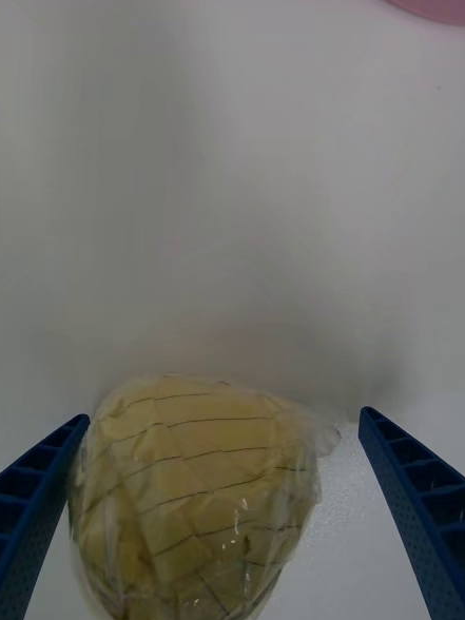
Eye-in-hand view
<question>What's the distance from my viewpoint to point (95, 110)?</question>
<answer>0.131 m</answer>
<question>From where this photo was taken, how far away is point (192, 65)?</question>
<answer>0.131 m</answer>
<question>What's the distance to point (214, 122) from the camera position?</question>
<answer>0.134 m</answer>
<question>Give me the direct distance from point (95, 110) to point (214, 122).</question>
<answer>0.038 m</answer>
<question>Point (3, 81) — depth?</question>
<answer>0.129 m</answer>
